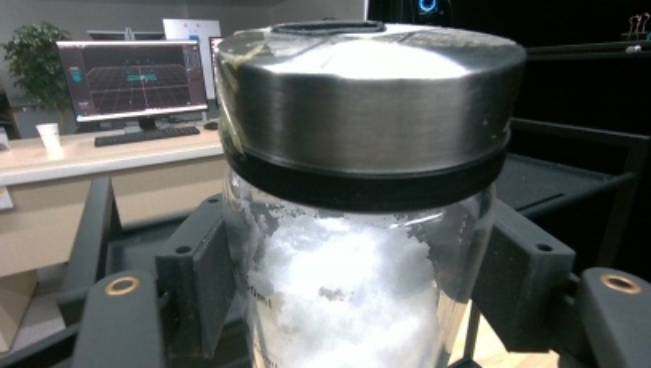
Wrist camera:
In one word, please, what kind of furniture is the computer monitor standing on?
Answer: Desk
In the actual world, the jar at (357, 298) is how far from the surface at (624, 138)? Tell me briefly.
Answer: It's about 32.1 centimeters.
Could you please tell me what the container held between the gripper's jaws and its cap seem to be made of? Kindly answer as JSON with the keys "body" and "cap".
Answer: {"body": "clear glass or plastic", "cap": "silvery metal"}
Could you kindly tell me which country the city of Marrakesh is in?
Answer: It is in Morocco.
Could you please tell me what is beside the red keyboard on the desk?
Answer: The keyboard is black, not red.
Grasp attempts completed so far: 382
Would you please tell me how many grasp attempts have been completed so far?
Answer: 382 grasp attempts
